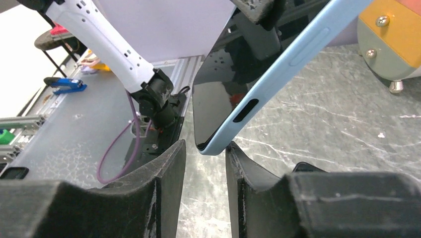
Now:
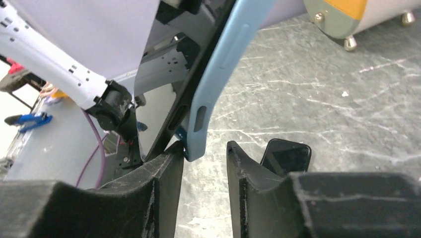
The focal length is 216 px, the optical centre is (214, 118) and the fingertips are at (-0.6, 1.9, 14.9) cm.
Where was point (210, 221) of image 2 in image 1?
[227, 225]
